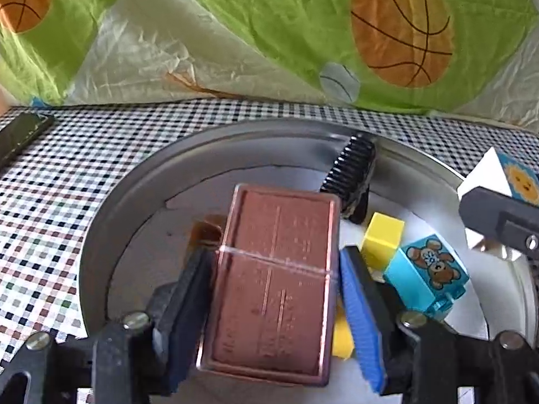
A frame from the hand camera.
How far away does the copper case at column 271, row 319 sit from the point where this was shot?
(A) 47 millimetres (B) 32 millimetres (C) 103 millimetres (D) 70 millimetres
(C)
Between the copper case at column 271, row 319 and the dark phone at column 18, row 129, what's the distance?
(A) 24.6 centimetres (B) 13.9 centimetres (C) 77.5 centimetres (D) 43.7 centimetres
(D)
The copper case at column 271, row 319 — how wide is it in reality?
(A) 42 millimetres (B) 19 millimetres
(A)
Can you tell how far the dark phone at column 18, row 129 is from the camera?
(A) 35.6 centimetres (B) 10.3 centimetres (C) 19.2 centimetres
(A)
